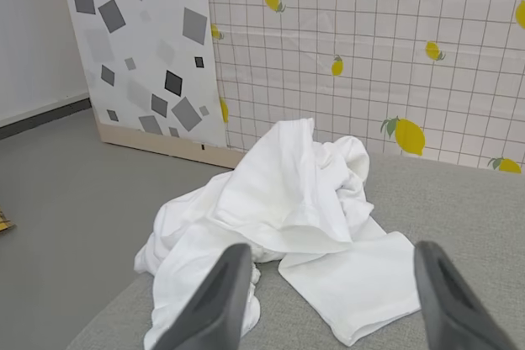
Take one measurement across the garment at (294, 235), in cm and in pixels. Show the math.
Real span ≈ 23.3 cm
Opposite edges: (138, 252), (379, 226)
Span in pixels = √((379 - 138)² + (252 - 226)²) = 242 px
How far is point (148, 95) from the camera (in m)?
1.312
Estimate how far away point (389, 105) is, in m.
1.040
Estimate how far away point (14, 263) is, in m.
0.970
